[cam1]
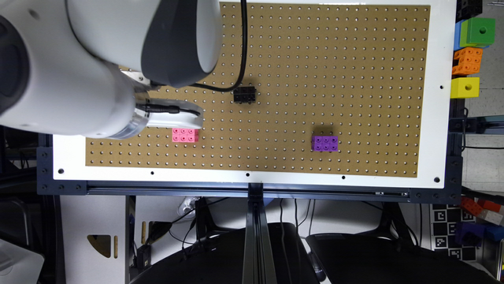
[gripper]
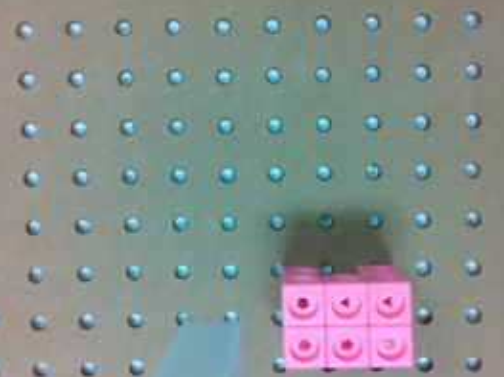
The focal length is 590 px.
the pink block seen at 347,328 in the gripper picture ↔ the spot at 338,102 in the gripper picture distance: 11.3 cm.
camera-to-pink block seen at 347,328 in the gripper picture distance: 26.6 cm.
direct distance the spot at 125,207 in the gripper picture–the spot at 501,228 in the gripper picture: 19.4 cm.
